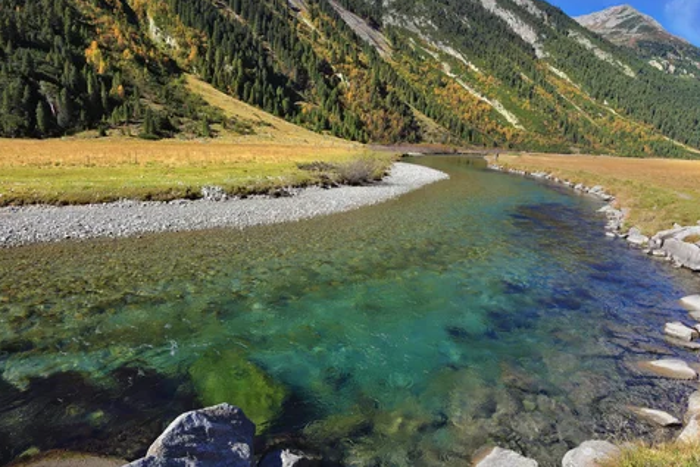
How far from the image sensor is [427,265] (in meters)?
20.0

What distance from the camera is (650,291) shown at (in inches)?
688

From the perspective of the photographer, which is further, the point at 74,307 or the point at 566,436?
the point at 74,307

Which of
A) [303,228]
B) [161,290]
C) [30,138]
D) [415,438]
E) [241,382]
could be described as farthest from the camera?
[30,138]

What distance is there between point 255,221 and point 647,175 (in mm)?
63796

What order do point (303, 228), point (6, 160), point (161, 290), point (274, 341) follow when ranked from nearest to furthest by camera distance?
point (274, 341), point (161, 290), point (303, 228), point (6, 160)

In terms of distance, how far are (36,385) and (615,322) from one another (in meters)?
17.7

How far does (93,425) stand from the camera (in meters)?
7.50

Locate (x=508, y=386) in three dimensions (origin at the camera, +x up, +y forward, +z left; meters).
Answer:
(-3.93, 10.02, -4.00)

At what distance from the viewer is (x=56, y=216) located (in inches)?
914

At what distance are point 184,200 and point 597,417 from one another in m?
29.5

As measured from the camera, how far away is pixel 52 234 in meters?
20.7

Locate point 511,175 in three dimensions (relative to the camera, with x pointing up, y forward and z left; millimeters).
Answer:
(10036, 70637, -28020)

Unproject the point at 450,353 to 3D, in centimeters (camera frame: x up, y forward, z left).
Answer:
(-358, 1163, -297)

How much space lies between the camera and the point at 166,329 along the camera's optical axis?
467 inches

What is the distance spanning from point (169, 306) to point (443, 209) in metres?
27.0

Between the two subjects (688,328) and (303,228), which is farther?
(303,228)

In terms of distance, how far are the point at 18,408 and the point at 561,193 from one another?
54284 mm

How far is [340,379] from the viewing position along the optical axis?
10.0m

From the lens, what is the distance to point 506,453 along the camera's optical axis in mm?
7119

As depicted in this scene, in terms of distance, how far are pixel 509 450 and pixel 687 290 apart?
52.2ft

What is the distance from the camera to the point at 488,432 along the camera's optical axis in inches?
327

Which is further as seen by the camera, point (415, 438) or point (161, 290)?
point (161, 290)
